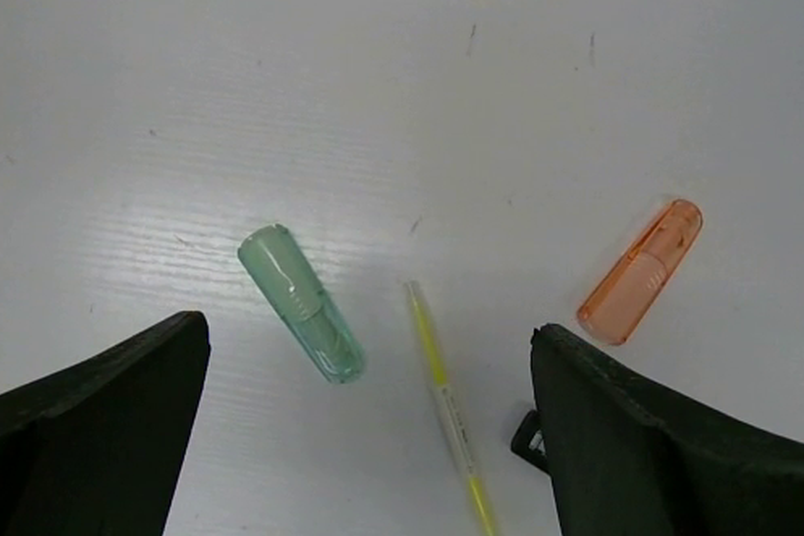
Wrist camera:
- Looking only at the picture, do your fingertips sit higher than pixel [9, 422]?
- Yes.
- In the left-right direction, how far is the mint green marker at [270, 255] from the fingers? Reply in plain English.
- For the mint green marker: 5.3 centimetres to the left.
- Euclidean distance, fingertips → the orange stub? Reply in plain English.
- My estimate: 20.8 centimetres.
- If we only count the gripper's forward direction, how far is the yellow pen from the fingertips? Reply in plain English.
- I'd say 6.0 centimetres.
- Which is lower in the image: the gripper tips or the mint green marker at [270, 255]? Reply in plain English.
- The gripper tips are lower in the image.
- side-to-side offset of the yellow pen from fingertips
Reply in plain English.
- Estimate: 3.5 centimetres to the right.
